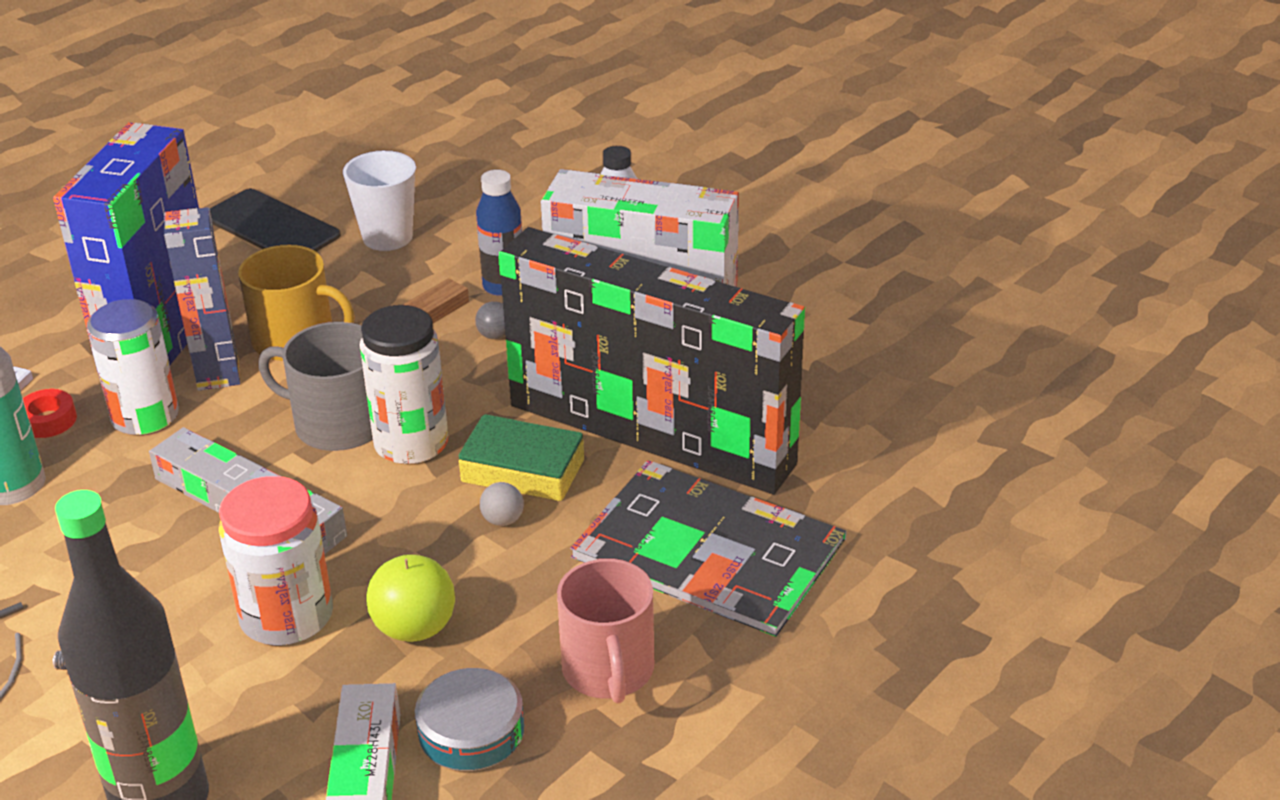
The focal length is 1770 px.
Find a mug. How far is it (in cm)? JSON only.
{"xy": [606, 646], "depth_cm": 141.7}
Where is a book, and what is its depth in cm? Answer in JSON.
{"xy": [713, 546], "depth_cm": 158.0}
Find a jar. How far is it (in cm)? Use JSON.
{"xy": [275, 560], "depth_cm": 144.4}
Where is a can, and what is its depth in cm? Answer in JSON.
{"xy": [133, 366], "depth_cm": 168.4}
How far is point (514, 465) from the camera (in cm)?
164.0
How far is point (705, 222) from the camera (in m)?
1.630
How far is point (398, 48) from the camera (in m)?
2.388
